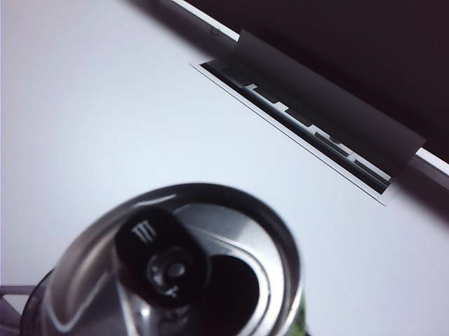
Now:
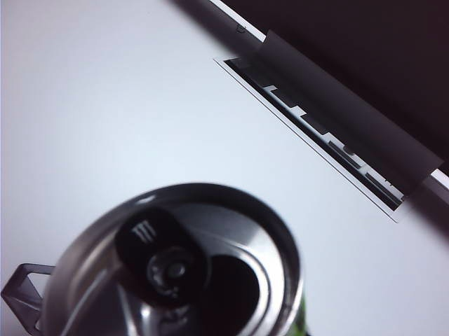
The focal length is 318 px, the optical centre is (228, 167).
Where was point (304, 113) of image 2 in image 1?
[287, 107]
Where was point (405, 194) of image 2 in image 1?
[392, 177]
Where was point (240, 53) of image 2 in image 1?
[216, 55]
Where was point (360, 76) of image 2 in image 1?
[336, 65]
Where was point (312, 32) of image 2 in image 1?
[284, 27]
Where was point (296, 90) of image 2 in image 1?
[275, 86]
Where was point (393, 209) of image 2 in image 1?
[381, 192]
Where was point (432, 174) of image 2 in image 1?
[417, 154]
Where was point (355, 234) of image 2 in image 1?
[346, 222]
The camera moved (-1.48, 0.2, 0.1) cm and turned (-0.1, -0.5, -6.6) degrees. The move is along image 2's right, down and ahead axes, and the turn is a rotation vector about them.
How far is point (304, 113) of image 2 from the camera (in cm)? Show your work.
Match in image 1: (287, 107)
Lens distortion: small
Without the rotation = (287, 107) rotated by (0.1, 0.5, 6.6) degrees = (296, 114)
Disparity in x = 296 − 304 = -8 px, too small to triangulate
Estimated depth ≈ 53.4 cm
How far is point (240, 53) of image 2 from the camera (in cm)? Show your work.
Match in image 1: (216, 55)
Lens distortion: small
Without the rotation = (216, 55) rotated by (0.1, 0.5, 6.6) degrees = (232, 54)
Disparity in x = 232 − 240 = -8 px, too small to triangulate
Estimated depth ≈ 61.1 cm
